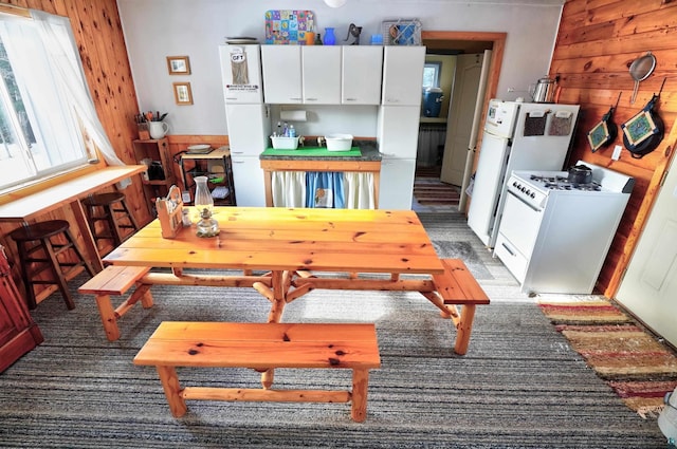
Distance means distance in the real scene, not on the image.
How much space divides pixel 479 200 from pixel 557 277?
1212mm

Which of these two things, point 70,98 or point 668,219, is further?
point 70,98

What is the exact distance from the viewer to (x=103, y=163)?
3271 millimetres

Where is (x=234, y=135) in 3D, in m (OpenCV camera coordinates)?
(-1.12, -0.95, 3.57)

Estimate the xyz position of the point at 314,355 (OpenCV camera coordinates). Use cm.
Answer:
(-11, 59, 151)

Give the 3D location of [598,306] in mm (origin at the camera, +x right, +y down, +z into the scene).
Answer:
(1999, 635, 2562)

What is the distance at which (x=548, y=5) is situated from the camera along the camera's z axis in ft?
11.1

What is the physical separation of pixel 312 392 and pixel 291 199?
2.36 m

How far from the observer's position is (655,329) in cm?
229

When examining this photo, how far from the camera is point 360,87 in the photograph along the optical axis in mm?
3449

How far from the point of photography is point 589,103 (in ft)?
9.55

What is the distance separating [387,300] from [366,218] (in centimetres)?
79

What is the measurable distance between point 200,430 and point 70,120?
2.98m

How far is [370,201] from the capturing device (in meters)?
3.67

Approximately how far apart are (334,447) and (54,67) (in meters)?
3.49

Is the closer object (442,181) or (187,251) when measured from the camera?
(187,251)

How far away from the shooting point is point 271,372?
179 cm

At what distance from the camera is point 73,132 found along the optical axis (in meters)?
3.04

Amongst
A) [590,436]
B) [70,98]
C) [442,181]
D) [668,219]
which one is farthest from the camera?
[442,181]

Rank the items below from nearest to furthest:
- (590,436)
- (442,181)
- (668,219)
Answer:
(590,436) → (668,219) → (442,181)

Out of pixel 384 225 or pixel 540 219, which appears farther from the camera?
pixel 540 219

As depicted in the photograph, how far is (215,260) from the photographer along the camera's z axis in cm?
168

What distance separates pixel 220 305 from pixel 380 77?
8.72 ft
